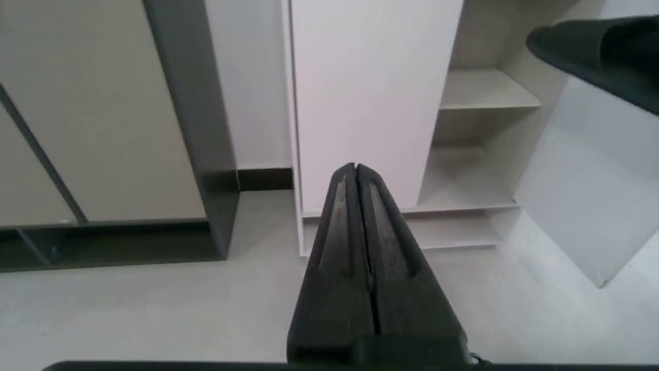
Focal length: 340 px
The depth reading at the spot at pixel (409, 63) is 50.6 cm.
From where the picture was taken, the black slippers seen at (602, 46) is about 34.9 cm away.
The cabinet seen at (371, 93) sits 53.0 cm from the camera.
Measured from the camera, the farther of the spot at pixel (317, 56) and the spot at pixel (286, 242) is the spot at pixel (286, 242).
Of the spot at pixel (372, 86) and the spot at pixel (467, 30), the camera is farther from the spot at pixel (467, 30).
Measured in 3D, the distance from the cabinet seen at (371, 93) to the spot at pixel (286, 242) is 41.4 cm.
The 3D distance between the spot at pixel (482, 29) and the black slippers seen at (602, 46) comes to 42.6 cm.
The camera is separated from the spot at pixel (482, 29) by 72.4 cm.
